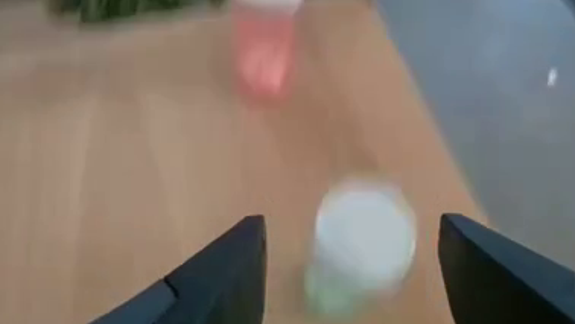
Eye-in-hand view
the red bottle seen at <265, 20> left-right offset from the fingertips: 3 centimetres left.
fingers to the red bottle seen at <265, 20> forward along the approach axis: 9 centimetres.
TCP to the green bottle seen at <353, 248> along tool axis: 1 centimetre.
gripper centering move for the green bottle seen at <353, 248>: 0 centimetres left, then 1 centimetre down.
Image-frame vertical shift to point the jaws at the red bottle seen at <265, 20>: Up.
